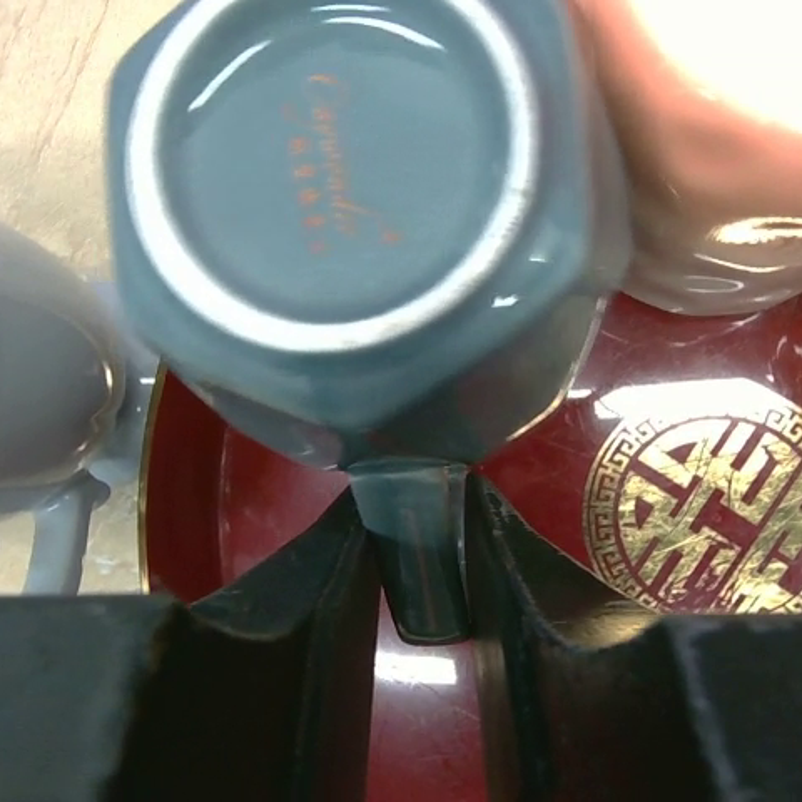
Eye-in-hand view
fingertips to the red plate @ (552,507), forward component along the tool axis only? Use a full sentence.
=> Ignoring sideways offset, the red plate @ (552,507) is ahead of the fingertips along the gripper's pointing direction by 0.013 m.
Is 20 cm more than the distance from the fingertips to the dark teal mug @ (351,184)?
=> Yes
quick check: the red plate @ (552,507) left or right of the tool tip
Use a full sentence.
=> To line up with the red plate @ (552,507), the gripper must shift right.
